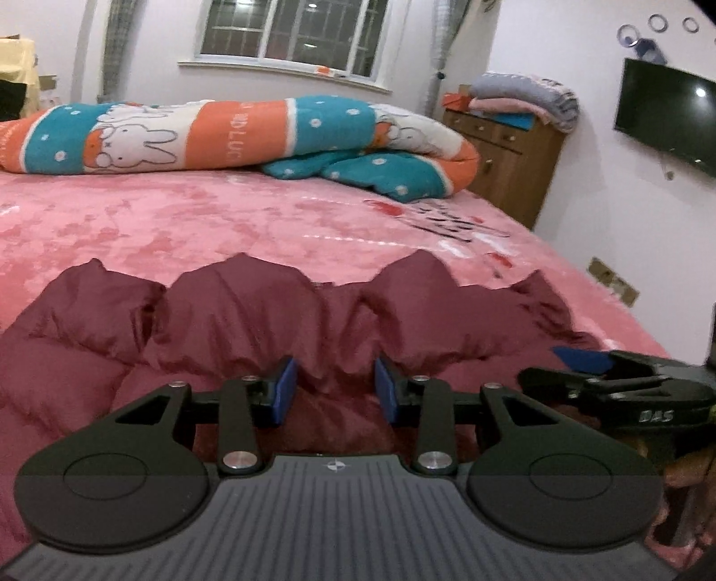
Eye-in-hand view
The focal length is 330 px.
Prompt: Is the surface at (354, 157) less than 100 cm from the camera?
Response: yep

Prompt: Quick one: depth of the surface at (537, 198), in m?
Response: 1.493 m

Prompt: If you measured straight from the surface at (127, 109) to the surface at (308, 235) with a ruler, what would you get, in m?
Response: 0.589 m

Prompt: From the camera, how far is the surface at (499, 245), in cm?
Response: 58.0 cm

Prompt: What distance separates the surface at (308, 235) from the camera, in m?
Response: 0.439 m

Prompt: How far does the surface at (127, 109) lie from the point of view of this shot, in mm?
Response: 577 mm

